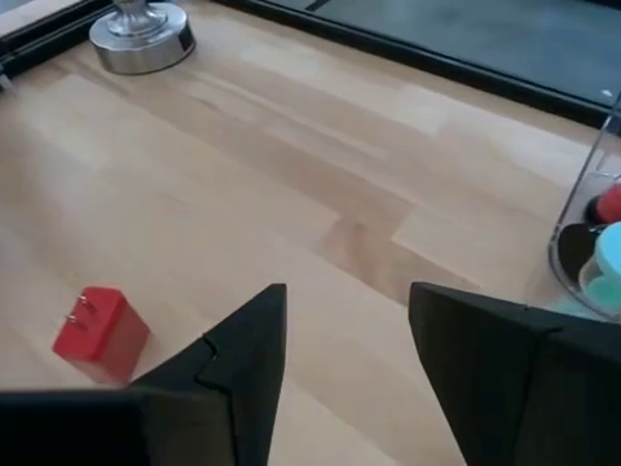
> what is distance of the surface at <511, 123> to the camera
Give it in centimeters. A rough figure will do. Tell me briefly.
It's 44 centimetres away.
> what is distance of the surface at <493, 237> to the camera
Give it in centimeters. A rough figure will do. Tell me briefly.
It's 35 centimetres away.
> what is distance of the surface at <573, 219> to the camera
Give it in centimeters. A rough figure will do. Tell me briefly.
It's 35 centimetres away.
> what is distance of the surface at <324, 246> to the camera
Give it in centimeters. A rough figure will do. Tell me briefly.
It's 35 centimetres away.
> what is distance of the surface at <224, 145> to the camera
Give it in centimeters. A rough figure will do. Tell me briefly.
It's 44 centimetres away.
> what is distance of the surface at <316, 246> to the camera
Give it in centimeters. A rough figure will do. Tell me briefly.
It's 35 centimetres away.
